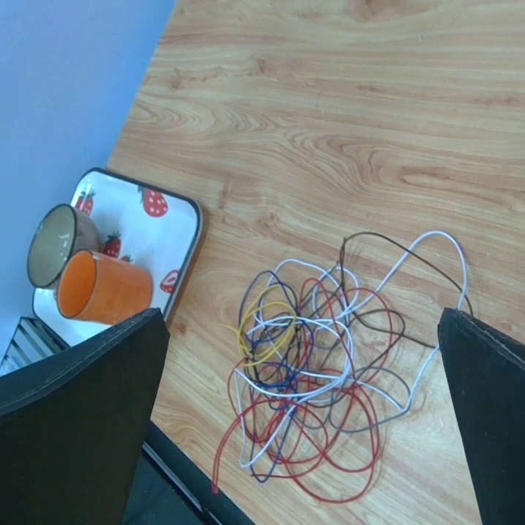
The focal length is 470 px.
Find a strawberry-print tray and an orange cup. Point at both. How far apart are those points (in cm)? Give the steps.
Strawberry-print tray: pixel (149, 219), depth ≈ 66.8 cm
Orange cup: pixel (107, 286), depth ≈ 56.5 cm
Offset in the image plane ≈ 9.1 cm
Depth offset = 66.8 − 56.5 = 10.3 cm
Total distance = √(offset in the image plane² + depth offset²) = √(9.1² + 10.3²) = 13.7 cm
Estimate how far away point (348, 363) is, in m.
0.426
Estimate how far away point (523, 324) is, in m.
0.349
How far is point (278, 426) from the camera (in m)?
0.453
